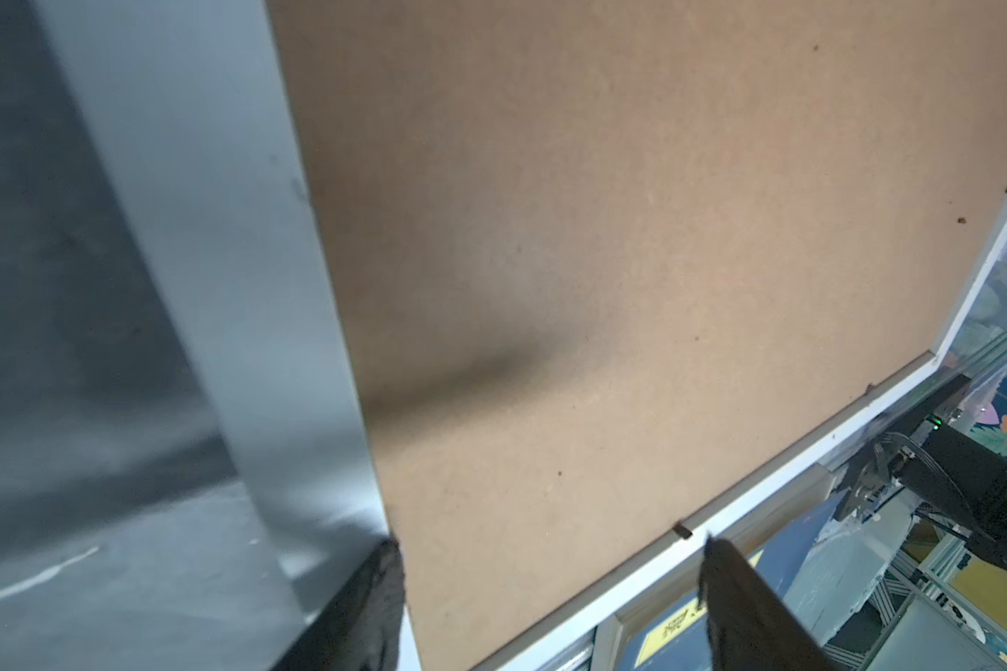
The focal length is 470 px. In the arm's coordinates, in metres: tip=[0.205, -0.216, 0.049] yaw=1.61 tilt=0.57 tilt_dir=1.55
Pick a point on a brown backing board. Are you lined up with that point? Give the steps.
Brown backing board: pixel (667, 105)
Going straight down, the gripper lands at: (488, 464)
Error right in the picture ≈ 0.039 m
Error up in the picture ≈ 0.077 m
Picture right, in the arm's axes = (cos(yaw), sin(yaw)) = (cos(1.61), sin(1.61)) = (-0.039, 0.999)
Picture up, in the arm's axes = (-sin(yaw), cos(yaw)) = (-0.999, -0.039)
Move = error right × picture right + error up × picture up = 0.039 × (-0.039, 0.999) + 0.077 × (-0.999, -0.039) = (-0.078, 0.036) m
Goal = tip + move = (0.205, -0.216) + (-0.078, 0.036) = (0.127, -0.180) m
Distance to move = √((-0.078)² + 0.036²) = 0.086 m
Lined up (within 0.02 m)? 0.086 ≥ 0.02, so no
